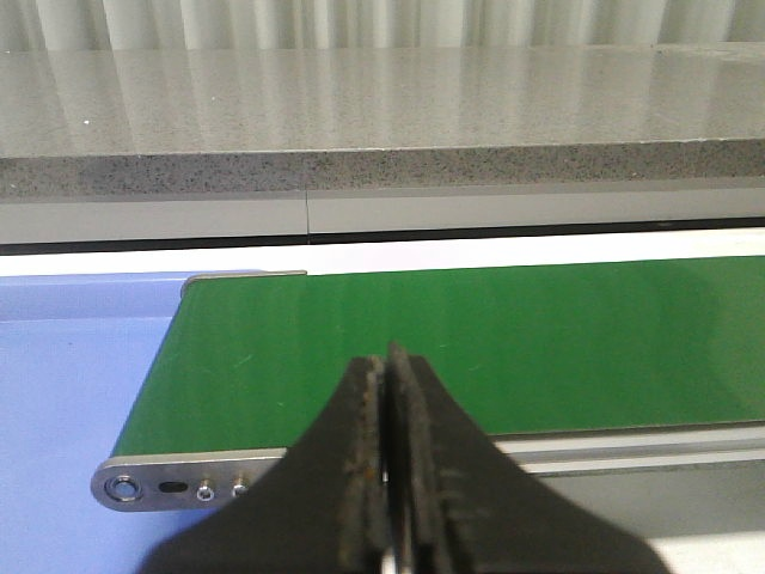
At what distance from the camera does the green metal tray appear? Somewhere near 12.1 inches.
